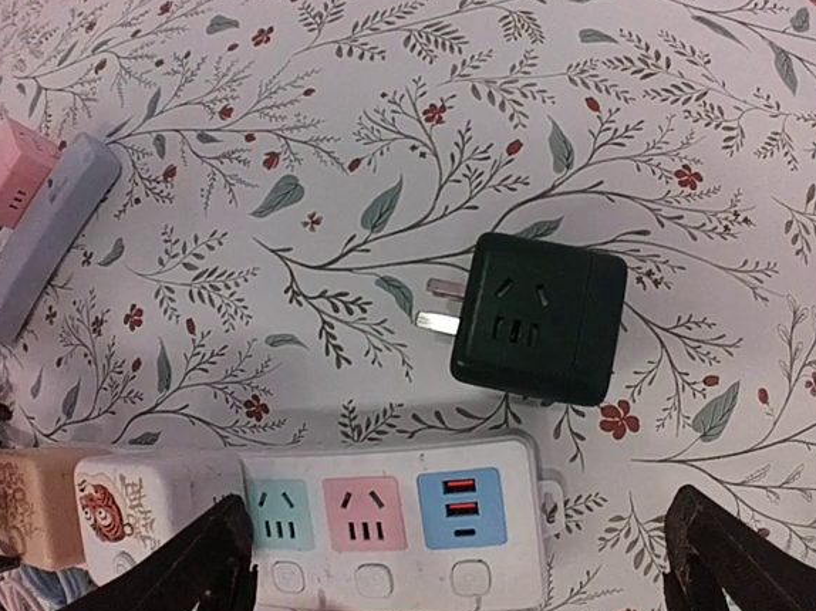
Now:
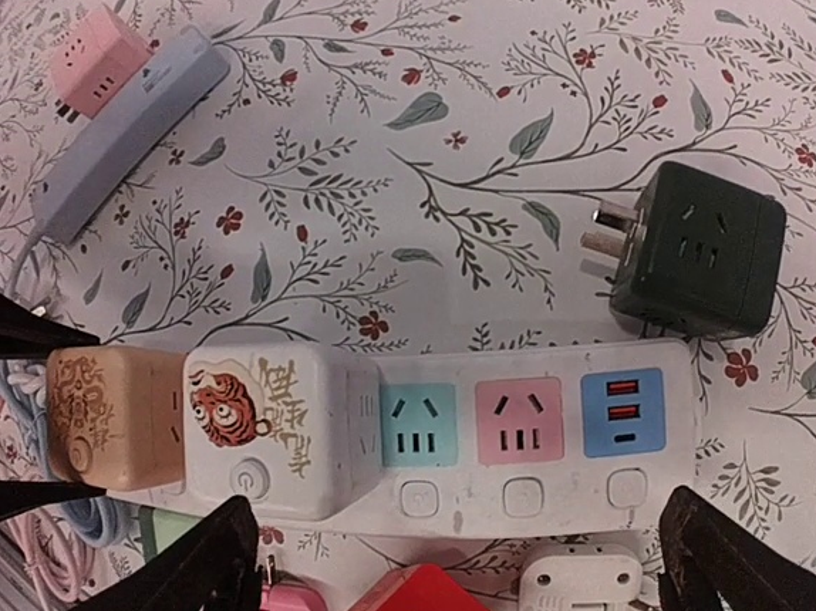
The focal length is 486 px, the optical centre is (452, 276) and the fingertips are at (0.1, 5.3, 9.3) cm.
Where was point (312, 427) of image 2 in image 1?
[160, 532]
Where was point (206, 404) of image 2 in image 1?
[91, 507]
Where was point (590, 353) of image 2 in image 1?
[424, 453]
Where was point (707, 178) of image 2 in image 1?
[528, 246]
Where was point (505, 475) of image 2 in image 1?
[356, 561]
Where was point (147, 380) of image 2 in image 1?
[58, 481]
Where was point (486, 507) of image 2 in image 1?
[343, 588]
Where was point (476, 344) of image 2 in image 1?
[345, 420]
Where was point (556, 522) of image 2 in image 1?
[406, 604]
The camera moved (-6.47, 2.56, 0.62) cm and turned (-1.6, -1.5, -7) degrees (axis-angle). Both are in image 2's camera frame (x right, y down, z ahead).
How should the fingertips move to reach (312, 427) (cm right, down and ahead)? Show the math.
In image 1: (160, 532)
Lens distortion: too large to triangulate
Depth ~ 13.5 cm
Right of the camera ~ -4.1 cm
Down from the camera ~ 4.5 cm
Offset = (right, down, depth) - fingertips = (-4.1, 4.5, 13.5) - (0.1, 5.3, 9.3) = (-4.2, -0.8, 4.2) cm
Between the fingers? no
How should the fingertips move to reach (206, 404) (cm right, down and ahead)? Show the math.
In image 1: (91, 507)
Lens distortion: too large to triangulate
Depth ~ 13.9 cm
Right of the camera ~ -7.9 cm
Down from the camera ~ 4.1 cm
Offset = (right, down, depth) - fingertips = (-7.9, 4.1, 13.9) - (0.1, 5.3, 9.3) = (-8.0, -1.2, 4.6) cm
Between the fingers? no
